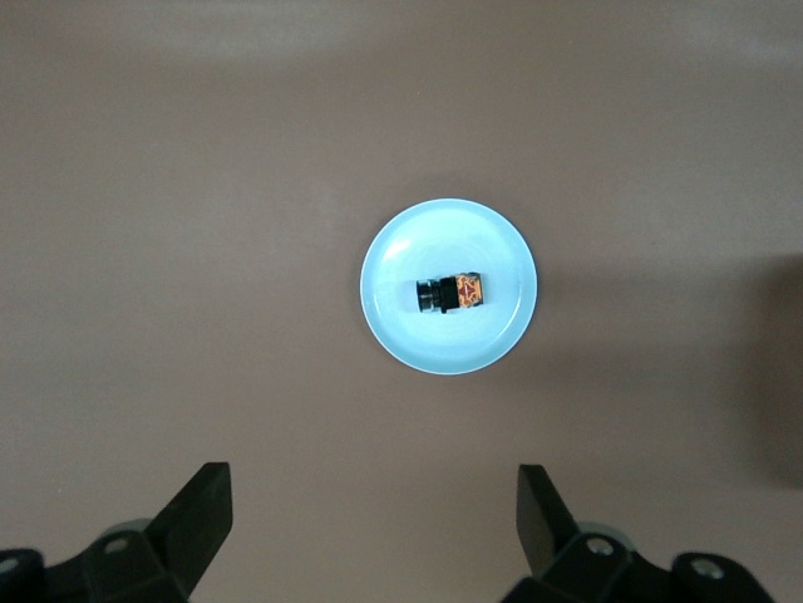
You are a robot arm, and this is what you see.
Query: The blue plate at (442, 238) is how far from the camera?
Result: It's roughly 0.522m from the lens.
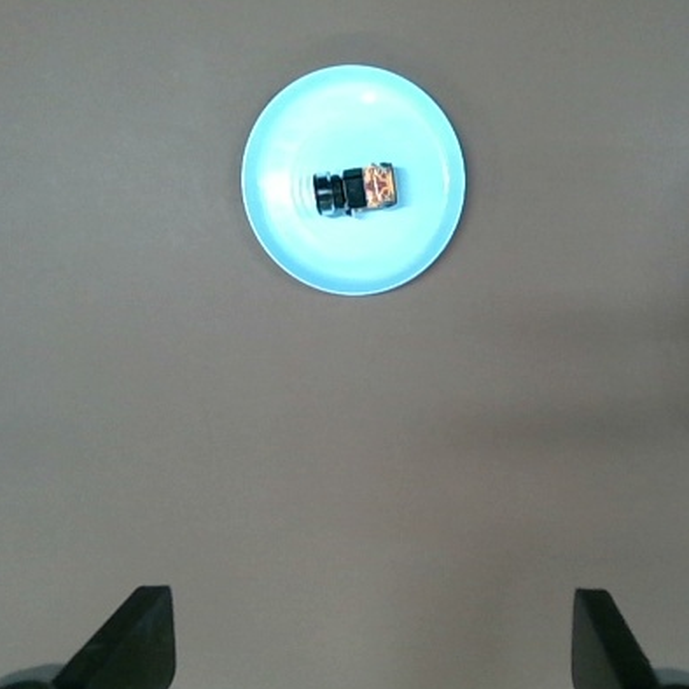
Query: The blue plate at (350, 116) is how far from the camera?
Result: It's roughly 0.565m from the lens.
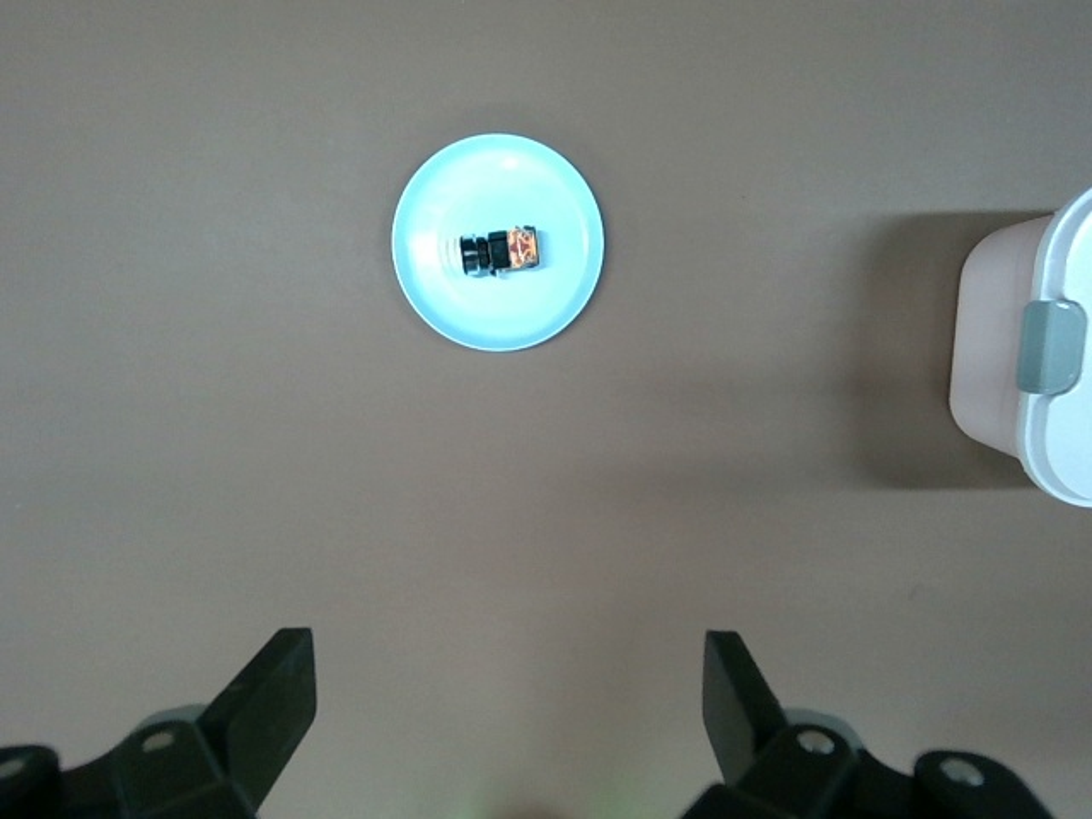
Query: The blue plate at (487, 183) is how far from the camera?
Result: It's roughly 0.583m from the lens.
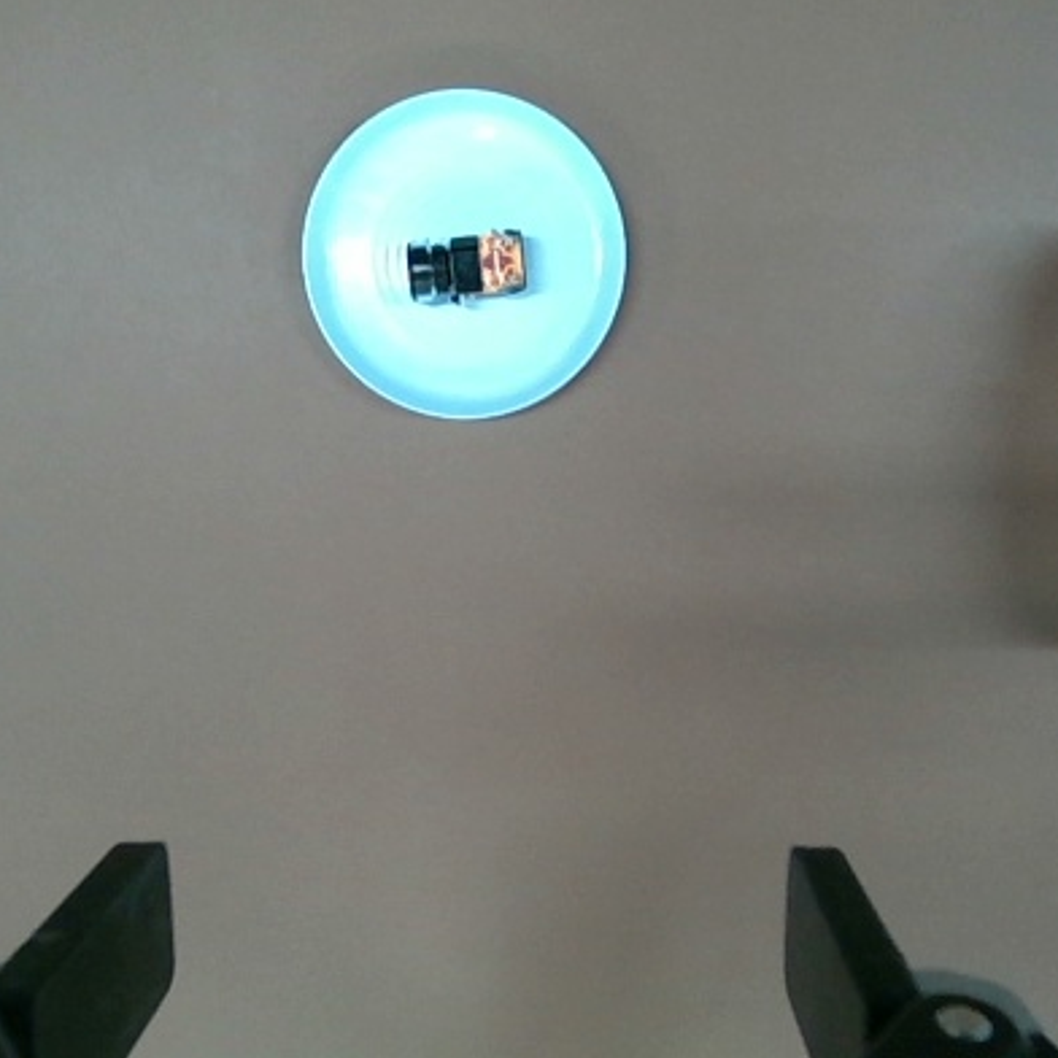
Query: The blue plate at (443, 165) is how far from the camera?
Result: It's roughly 0.606m from the lens.
